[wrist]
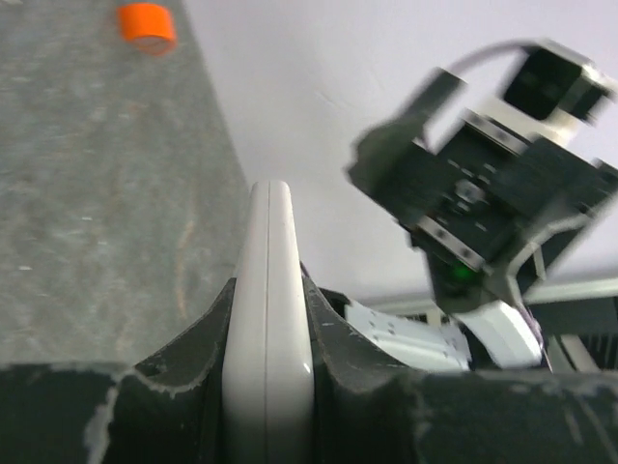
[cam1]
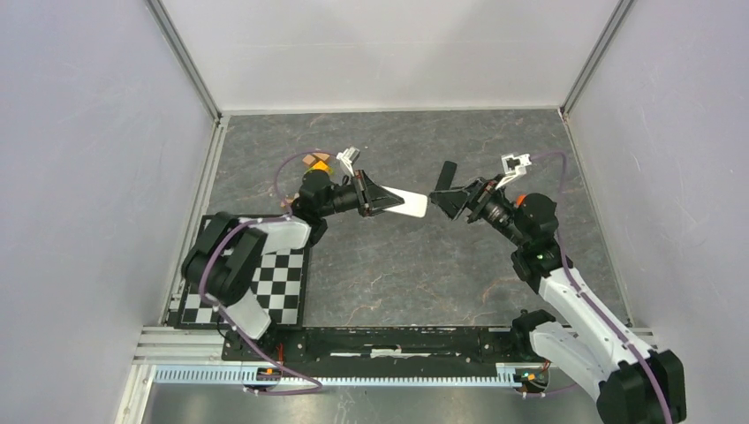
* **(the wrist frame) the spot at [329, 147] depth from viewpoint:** 72.7 centimeters
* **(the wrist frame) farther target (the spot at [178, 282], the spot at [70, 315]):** the spot at [178, 282]
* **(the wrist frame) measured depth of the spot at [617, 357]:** 392.1 centimeters
